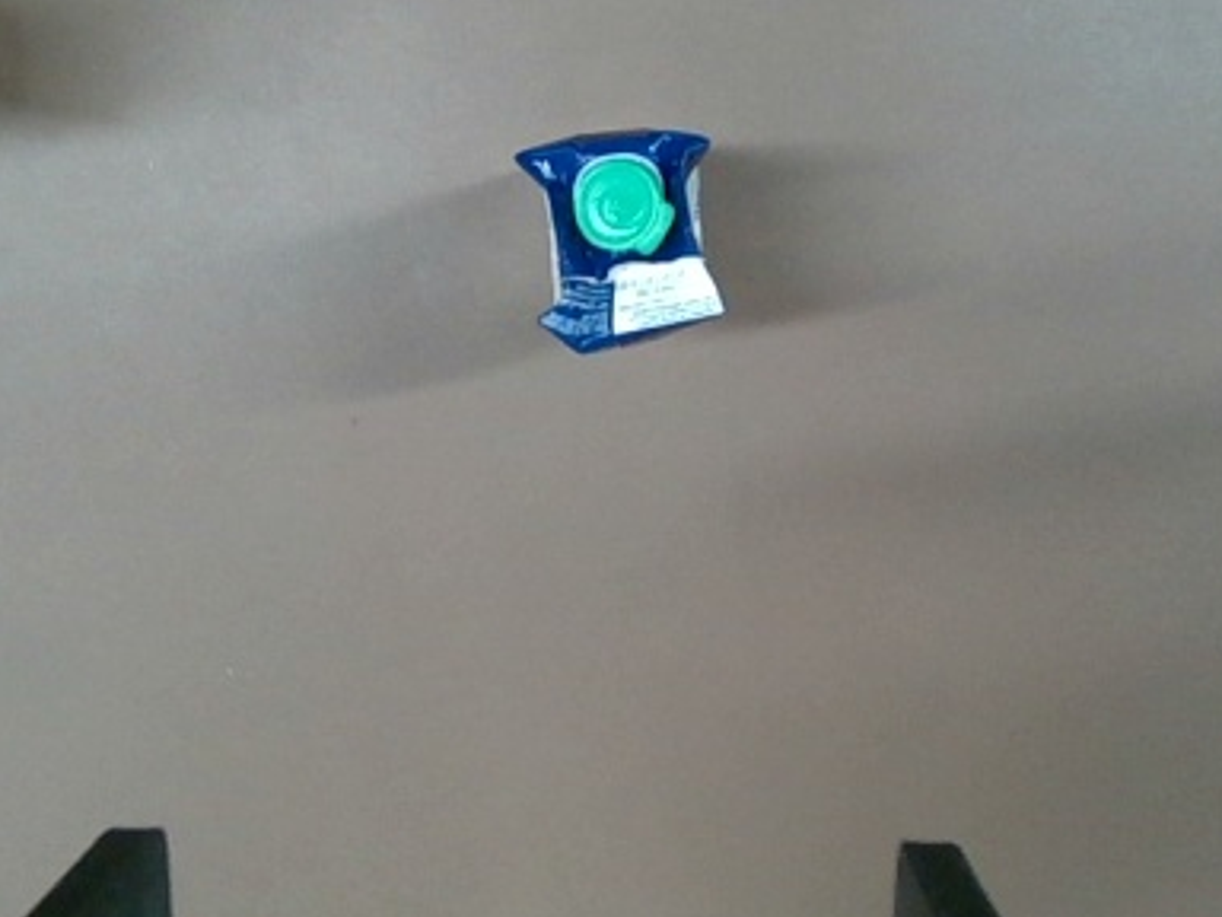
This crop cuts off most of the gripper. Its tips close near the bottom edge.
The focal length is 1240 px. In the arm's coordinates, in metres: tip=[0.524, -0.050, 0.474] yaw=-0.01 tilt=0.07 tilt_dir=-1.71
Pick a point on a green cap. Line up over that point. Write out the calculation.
Green cap: pixel (625, 214)
Where the gripper would land: (600, 418)
Offset right in the picture ~ 0.014 m
Offset up in the picture ~ 0.098 m
Picture right, in the arm's axes = (cos(yaw), sin(yaw)) = (cos(-0.01), sin(-0.01)) = (1.000, -0.010)
Picture up, in the arm's axes = (-sin(yaw), cos(yaw)) = (0.010, 1.000)
Move = offset right * picture right + offset up * picture up = 0.014 * (1.000, -0.010) + 0.098 * (0.010, 1.000) = (0.015, 0.098) m
New position = tip + move = (0.524, -0.050) + (0.015, 0.098) = (0.539, 0.048) m
Distance to move = sqrt(0.015**2 + 0.098**2) = 0.099 m
Already lined up (within 0.02 m)? 0.099 >= 0.02, so no
